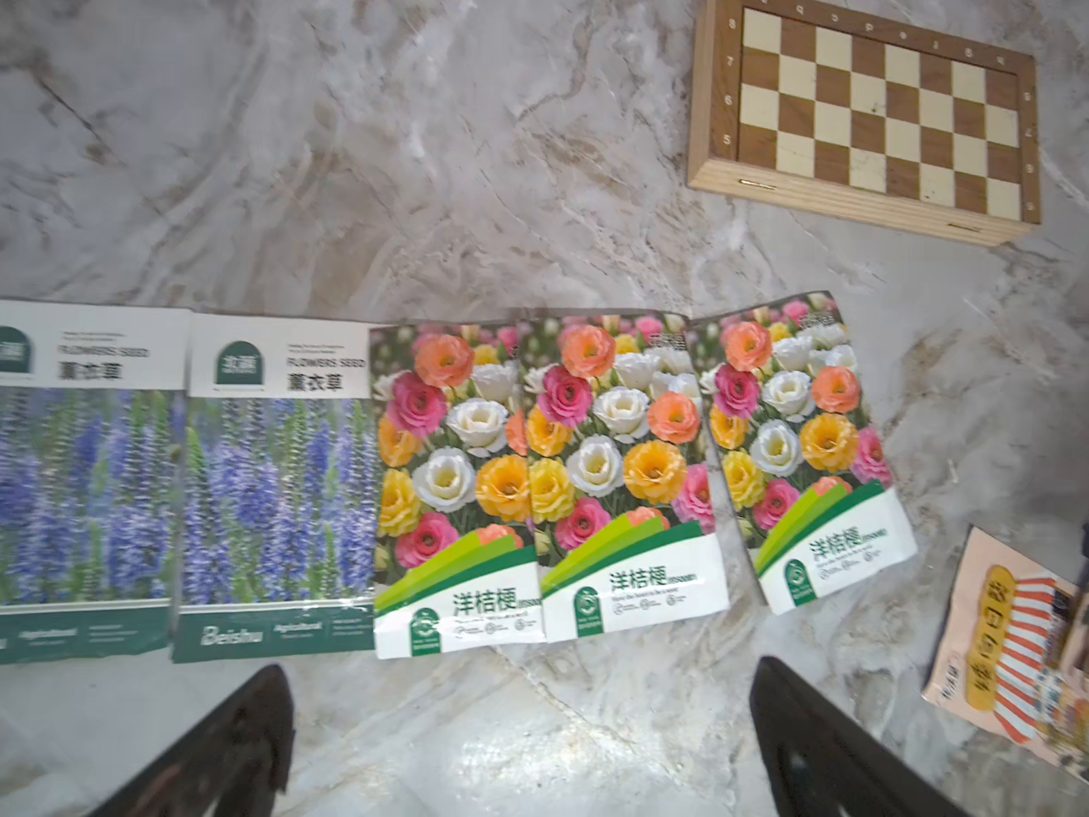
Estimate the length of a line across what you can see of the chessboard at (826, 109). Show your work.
True size ≈ 24.5 cm
Endpoints: (693, 82), (1037, 152)
Apparent size = √((1037 − 693)² + (152 − 82)²) = 351 px
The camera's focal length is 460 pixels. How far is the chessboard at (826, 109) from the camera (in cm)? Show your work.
Depth = focal length × true size / apparent size = 460 × 24.5 / 351 = 32.1 cm
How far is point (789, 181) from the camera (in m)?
0.291
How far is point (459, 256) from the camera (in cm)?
28.4
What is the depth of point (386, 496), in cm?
25.5
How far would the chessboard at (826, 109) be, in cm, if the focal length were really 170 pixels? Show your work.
Depth = focal length × true size / apparent size = 170 × 24.5 / 351 = 11.9 cm
